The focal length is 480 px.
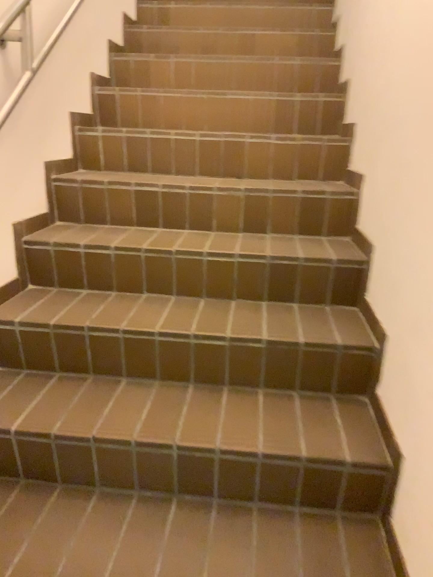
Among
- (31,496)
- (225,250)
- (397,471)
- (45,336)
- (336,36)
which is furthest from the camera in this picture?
(336,36)

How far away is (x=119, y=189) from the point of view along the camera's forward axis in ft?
6.08

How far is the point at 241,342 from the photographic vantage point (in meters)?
1.39

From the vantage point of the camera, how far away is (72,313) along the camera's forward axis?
152 cm

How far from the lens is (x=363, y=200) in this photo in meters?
1.78

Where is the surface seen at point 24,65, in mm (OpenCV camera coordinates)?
(-617, -702, 1562)

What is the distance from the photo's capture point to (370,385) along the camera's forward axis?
1.41 metres

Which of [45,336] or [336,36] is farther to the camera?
[336,36]

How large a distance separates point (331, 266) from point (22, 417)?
3.34 ft

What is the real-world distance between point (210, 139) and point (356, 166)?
61cm

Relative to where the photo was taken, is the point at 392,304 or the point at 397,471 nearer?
the point at 397,471

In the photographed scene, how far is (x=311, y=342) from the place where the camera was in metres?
1.38

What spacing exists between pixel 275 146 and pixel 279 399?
3.62 ft

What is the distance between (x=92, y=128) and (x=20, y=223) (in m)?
0.67

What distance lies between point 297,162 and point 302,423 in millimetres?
1161

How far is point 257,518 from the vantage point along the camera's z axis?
121 cm

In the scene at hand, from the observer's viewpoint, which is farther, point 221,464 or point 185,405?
point 185,405

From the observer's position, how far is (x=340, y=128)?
2195 mm

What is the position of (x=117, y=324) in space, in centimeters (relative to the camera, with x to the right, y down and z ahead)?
(-30, 13, 145)

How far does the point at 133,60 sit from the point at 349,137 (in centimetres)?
122

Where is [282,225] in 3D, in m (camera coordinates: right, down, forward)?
(0.25, -0.22, 1.83)

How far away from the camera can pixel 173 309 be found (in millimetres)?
1580

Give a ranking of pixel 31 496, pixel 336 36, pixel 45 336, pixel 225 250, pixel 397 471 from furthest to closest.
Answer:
pixel 336 36
pixel 225 250
pixel 45 336
pixel 31 496
pixel 397 471
